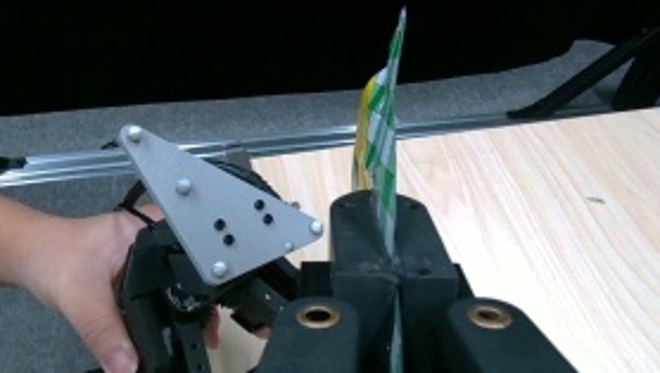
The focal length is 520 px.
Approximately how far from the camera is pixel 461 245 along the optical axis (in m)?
0.431

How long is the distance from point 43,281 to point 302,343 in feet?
0.818

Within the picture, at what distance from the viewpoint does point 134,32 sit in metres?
1.167

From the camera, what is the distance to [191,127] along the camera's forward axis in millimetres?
1364

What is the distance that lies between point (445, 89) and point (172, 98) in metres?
0.756

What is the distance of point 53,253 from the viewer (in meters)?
0.270

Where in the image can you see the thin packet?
(385, 105)

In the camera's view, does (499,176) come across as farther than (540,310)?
Yes

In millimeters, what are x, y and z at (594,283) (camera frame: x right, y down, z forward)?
(212, 78, 410)

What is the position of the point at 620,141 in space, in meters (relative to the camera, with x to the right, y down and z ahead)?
(0.297, -0.046, 0.527)

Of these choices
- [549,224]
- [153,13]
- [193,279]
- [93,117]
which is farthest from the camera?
[93,117]

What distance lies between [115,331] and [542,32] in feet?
4.697

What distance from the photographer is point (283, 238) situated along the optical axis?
217 mm

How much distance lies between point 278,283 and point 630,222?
0.345 meters

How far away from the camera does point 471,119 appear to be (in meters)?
1.410

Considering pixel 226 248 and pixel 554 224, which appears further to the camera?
pixel 554 224

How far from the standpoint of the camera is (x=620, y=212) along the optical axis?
462 millimetres

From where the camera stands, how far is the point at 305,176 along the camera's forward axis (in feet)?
1.574
